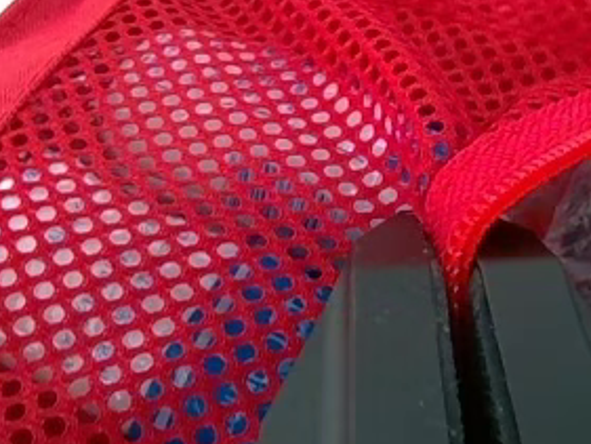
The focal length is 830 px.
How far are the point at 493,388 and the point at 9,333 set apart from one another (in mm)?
61

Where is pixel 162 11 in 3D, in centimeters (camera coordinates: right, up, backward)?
(-2.2, 3.4, -13.6)

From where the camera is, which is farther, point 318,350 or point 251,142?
point 251,142

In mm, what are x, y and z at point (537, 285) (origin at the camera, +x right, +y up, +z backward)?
(21, -6, -72)

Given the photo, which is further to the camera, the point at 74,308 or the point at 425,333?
the point at 74,308

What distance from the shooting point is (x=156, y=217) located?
0.110m

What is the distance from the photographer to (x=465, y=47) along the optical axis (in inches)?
5.11

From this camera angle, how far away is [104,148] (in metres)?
0.117

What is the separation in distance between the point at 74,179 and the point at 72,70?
2.3 centimetres

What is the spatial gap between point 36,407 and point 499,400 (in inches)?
2.18

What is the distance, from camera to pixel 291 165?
0.376 feet

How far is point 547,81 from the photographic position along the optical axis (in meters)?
0.127

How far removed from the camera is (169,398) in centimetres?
9.7

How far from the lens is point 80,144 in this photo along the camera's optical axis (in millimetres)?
119

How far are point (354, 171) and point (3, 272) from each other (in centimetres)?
4.7

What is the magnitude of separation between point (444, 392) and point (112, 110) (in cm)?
7.6

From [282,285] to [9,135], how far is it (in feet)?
0.152

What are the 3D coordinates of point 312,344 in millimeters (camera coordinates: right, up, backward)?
(2, -10, -71)

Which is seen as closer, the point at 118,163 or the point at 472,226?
the point at 472,226

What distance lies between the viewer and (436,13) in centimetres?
13.3

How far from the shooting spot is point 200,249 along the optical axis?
0.352 ft
